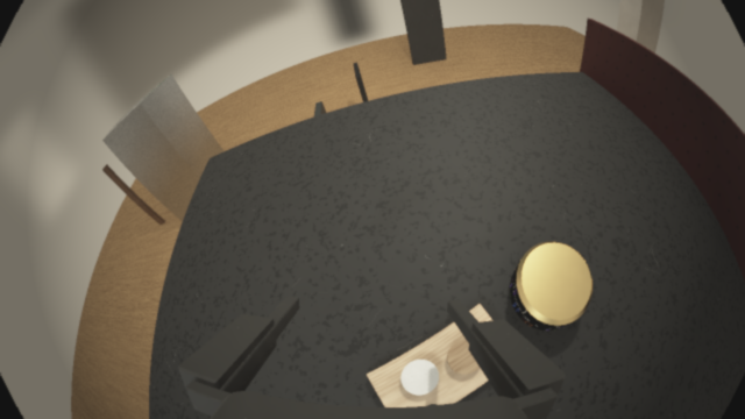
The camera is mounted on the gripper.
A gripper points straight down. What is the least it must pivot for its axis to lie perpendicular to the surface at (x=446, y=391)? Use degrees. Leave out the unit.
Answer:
0
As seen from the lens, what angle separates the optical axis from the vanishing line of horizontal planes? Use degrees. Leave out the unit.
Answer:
51
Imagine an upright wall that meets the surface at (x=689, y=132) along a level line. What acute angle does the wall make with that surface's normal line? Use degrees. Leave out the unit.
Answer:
90
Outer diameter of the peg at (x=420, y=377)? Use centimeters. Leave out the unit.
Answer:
3
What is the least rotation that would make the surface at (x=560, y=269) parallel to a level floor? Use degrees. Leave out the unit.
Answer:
0
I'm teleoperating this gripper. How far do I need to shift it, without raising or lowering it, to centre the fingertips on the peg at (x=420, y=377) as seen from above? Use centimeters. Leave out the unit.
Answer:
6
